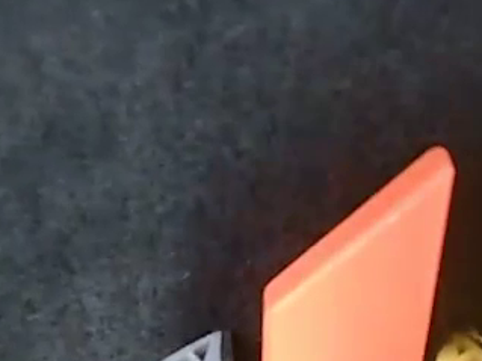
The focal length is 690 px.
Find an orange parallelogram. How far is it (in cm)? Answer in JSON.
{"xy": [348, 307], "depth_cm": 10.4}
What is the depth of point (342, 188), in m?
0.10
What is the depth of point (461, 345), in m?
0.11
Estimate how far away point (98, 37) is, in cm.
8.8
